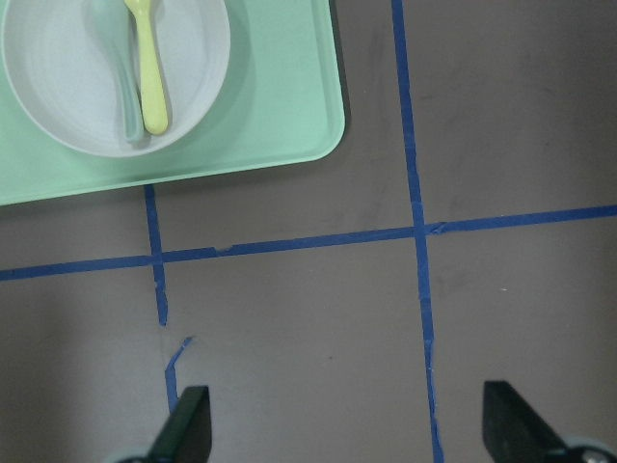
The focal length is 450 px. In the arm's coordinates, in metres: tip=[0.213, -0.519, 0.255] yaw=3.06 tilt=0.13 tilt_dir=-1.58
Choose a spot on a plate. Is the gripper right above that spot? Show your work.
Plate: at (59, 69)
Going straight down, the gripper lands at: (329, 303)
Error right in the image: about -0.242 m
Error up in the image: about 0.218 m
Image right, in the arm's axes = (cos(yaw), sin(yaw)) = (cos(3.06), sin(3.06)) = (-0.997, 0.082)
Image up, in the arm's axes = (-sin(yaw), cos(yaw)) = (-0.082, -0.997)
Move = error right * image right + error up * image up = -0.242 * (-0.997, 0.082) + 0.218 * (-0.082, -0.997) = (0.223, -0.237) m
Target = tip + move = (0.213, -0.519) + (0.223, -0.237) = (0.436, -0.756) m
Length of the move = sqrt(0.223^2 + (-0.237)^2) = 0.325 m
Lined up (within 0.02 m)? 0.325 >= 0.02, so no
